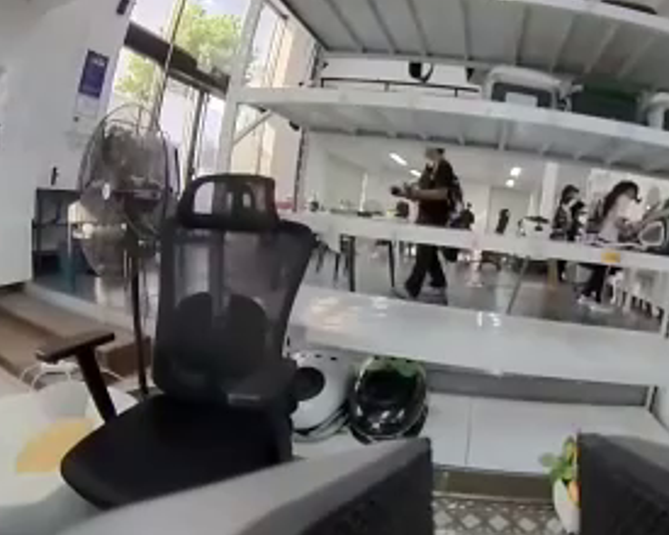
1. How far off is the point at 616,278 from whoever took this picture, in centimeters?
~335.9cm
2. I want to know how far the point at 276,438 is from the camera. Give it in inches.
~37.2in
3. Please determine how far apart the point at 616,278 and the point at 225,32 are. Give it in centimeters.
~686.4cm
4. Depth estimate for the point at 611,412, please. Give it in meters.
~1.368m
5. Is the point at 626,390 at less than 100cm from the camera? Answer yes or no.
No
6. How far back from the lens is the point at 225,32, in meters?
~5.747m
